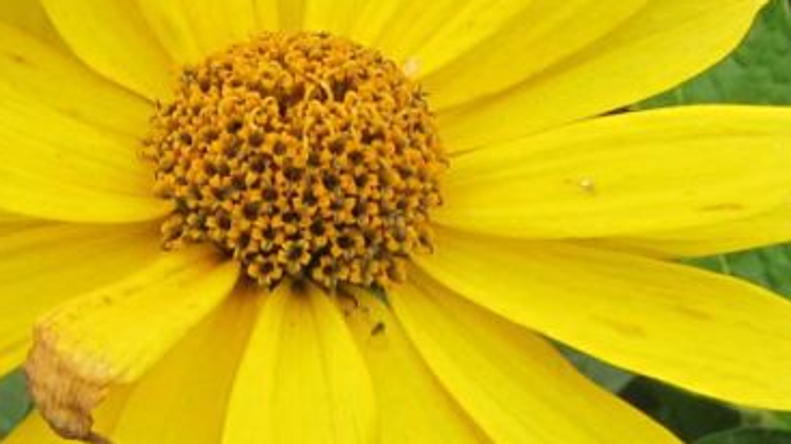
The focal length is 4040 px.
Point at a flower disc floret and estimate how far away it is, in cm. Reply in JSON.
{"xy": [300, 162], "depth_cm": 24.5}
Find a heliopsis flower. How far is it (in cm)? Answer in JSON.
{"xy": [311, 192], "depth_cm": 24.4}
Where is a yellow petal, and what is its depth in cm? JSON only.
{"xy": [675, 324], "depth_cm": 23.9}
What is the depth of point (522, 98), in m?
0.253
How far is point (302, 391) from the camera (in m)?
0.240
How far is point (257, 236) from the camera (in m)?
0.248
